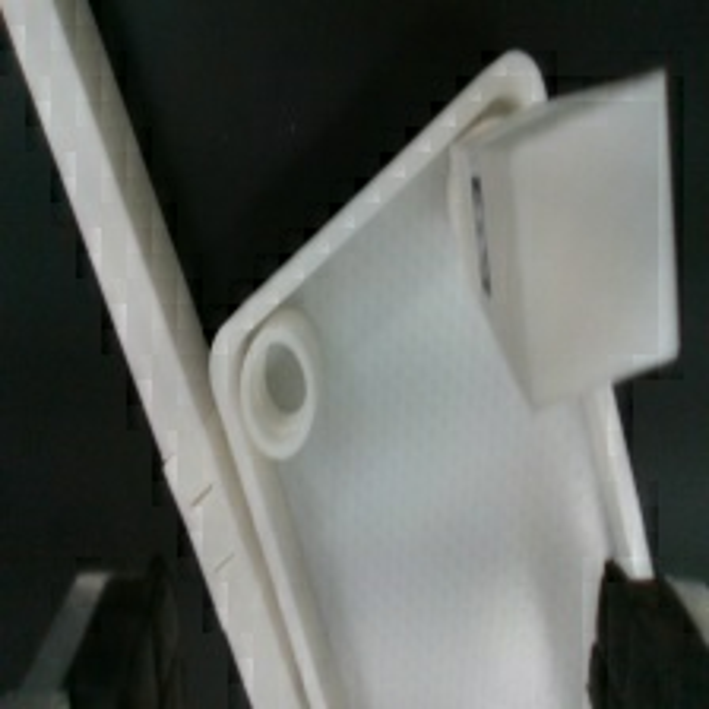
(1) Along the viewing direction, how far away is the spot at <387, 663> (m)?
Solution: Looks like 0.258 metres.
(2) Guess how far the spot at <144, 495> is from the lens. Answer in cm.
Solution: It's roughly 25.5 centimetres from the lens.
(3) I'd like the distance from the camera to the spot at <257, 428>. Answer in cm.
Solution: It's roughly 22.0 centimetres from the lens.
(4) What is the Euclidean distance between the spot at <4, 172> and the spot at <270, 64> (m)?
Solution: Straight line: 0.132 metres.
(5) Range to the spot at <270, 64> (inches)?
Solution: It's roughly 8.9 inches from the lens.
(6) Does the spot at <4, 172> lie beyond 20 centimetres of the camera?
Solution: yes
